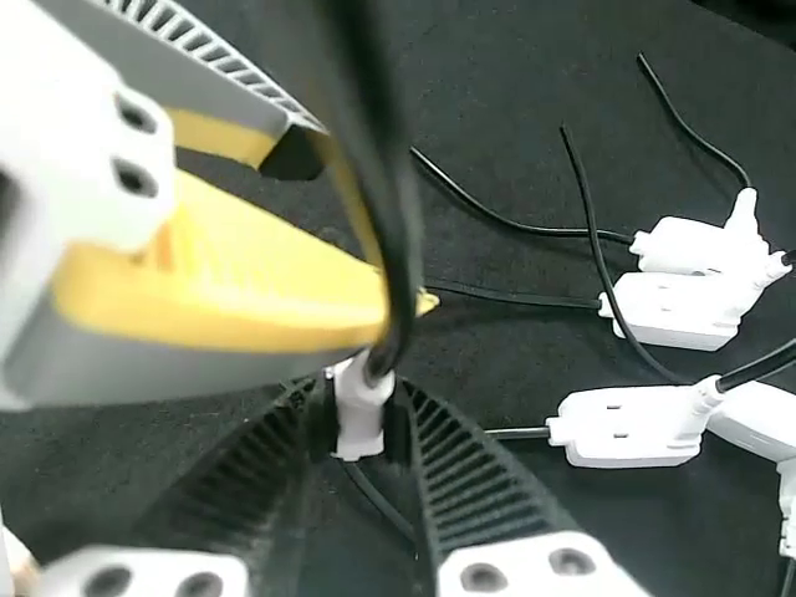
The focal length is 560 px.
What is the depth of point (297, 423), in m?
0.11
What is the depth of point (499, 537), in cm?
8.1
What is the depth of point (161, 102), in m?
0.10
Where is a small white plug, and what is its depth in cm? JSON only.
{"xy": [612, 428], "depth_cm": 22.7}
